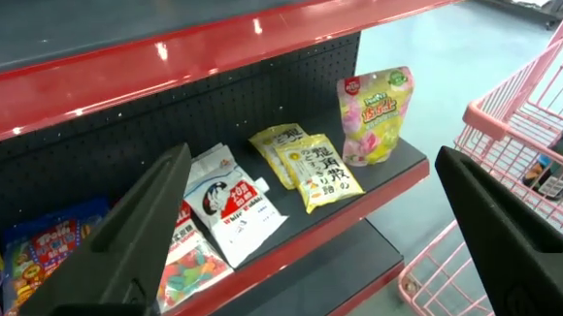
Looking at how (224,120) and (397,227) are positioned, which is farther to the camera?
(397,227)

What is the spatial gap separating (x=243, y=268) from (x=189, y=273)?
0.090 metres

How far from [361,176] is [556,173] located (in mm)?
334

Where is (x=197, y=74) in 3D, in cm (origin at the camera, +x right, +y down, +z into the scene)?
(-7.1, -7.1, 27.5)

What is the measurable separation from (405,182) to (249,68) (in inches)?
16.65

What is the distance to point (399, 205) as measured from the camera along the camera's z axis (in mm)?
1195

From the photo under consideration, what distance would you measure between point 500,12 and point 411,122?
1.725 m

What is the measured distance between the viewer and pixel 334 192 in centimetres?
63.8

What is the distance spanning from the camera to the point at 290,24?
305 millimetres

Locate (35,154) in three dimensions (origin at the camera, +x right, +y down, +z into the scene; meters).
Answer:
(-0.423, -0.005, 0.556)

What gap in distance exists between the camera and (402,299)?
94.1 centimetres

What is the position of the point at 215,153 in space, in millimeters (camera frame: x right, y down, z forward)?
(-136, -7, 669)

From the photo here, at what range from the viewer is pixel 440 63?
6.897 ft

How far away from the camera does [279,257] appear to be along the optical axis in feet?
1.896

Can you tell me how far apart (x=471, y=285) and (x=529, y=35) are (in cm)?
225.4

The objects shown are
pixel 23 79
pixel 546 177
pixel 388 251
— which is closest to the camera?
pixel 23 79

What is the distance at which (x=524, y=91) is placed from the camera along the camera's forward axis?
71.7 cm

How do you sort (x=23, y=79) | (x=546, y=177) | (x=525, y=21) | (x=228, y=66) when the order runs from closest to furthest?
(x=23, y=79), (x=228, y=66), (x=546, y=177), (x=525, y=21)

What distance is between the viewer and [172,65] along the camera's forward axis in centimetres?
26.6

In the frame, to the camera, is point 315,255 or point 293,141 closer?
point 293,141

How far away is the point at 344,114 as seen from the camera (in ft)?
2.105

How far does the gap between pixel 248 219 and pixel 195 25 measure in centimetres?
38.7

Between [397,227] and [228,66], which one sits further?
[397,227]
